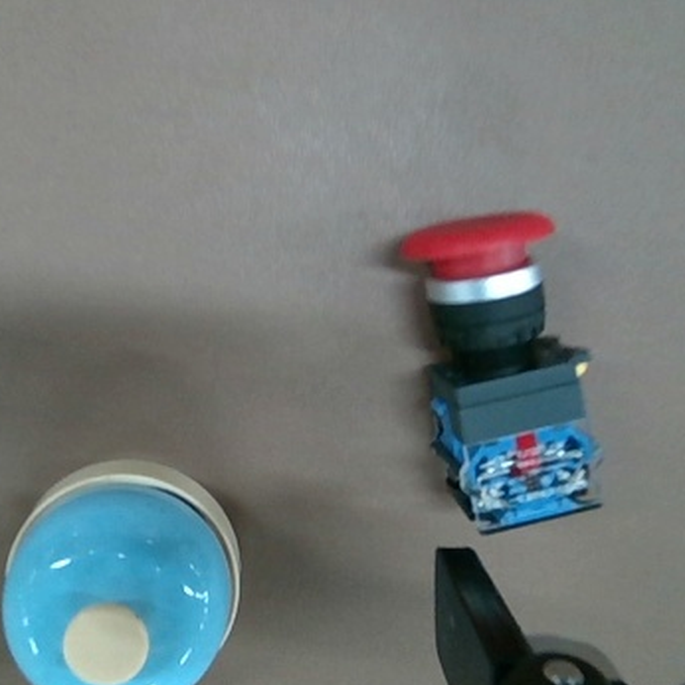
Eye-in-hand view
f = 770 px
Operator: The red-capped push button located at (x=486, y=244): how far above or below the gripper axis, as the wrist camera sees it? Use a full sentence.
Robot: In the end effector frame, the vertical misalignment between the approach axis and the red-capped push button located at (x=486, y=244) is 6.7 cm up.
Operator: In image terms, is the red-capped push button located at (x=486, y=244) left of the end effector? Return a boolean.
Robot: False
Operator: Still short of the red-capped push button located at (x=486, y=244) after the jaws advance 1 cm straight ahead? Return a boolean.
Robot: True
